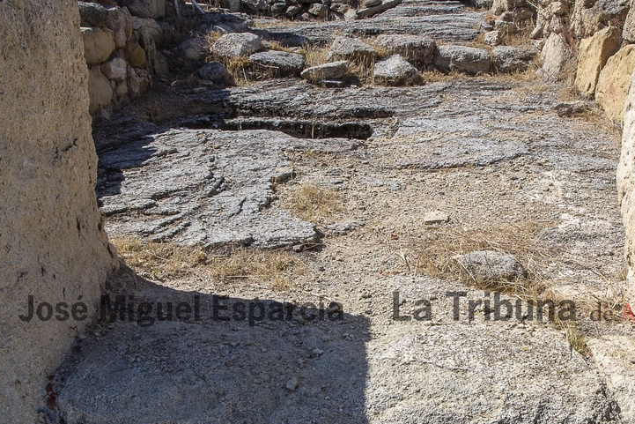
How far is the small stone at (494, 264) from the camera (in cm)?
259.7
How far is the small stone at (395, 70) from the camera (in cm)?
541.4
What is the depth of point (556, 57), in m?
5.367
